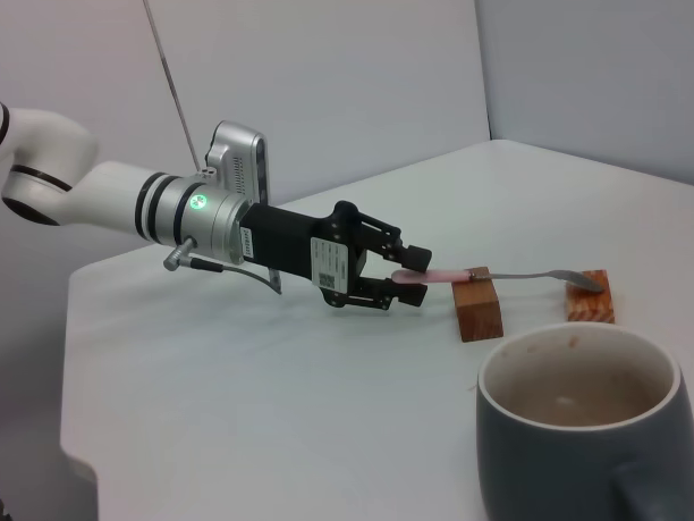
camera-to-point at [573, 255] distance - 58.4 centimetres
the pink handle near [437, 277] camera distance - 51.3 centimetres
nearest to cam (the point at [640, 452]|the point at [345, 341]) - the point at [640, 452]
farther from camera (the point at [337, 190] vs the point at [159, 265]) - the point at [337, 190]
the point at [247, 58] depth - 82.5 centimetres
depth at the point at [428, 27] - 88.5 centimetres
